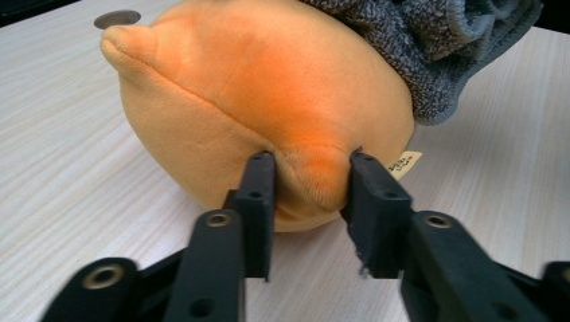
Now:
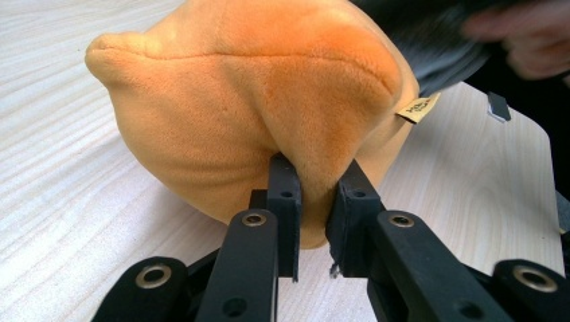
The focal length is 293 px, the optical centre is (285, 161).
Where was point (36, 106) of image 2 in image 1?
hidden
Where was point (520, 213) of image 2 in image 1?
out of view
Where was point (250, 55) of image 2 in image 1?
moved
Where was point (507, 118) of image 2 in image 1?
out of view
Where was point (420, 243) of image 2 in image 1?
on the gripper
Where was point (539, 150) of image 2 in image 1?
out of view
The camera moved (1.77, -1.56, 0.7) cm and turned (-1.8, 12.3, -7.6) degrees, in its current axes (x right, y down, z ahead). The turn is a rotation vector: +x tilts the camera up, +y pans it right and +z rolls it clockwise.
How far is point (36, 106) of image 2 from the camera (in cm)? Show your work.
Match in image 1: hidden, so can't triangulate
Depth by eye ≈ 18.0 cm
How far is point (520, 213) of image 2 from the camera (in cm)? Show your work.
Match in image 1: out of view, so can't triangulate
Depth by eye ≈ 23.5 cm
